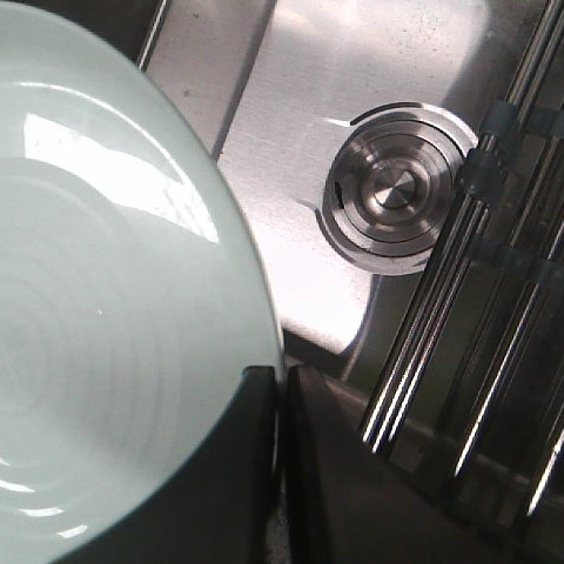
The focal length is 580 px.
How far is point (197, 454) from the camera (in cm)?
8.2
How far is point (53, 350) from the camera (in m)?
0.152
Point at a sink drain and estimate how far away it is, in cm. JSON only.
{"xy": [387, 196], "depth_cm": 46.6}
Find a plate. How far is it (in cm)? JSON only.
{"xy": [89, 304], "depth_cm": 14.9}
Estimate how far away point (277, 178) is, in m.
0.502
